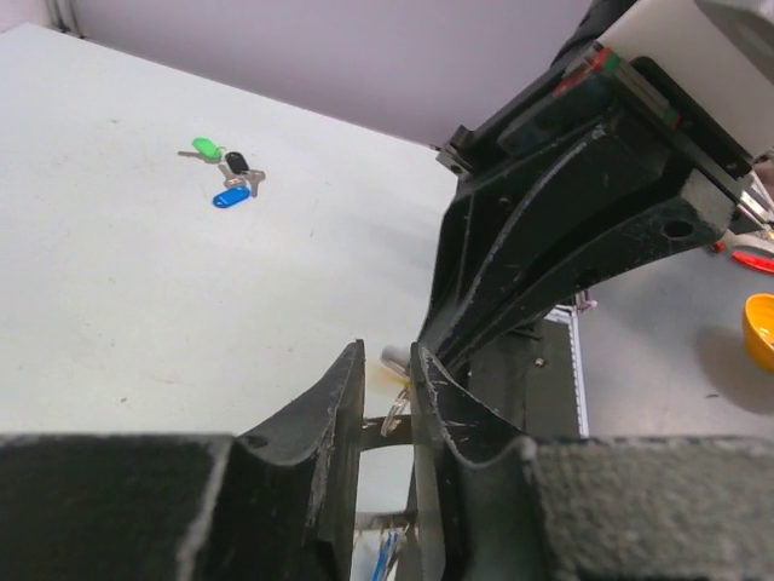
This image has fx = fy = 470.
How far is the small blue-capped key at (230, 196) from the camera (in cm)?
59.7
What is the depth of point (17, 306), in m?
0.419
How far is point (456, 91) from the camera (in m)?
0.753
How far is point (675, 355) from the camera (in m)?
0.571
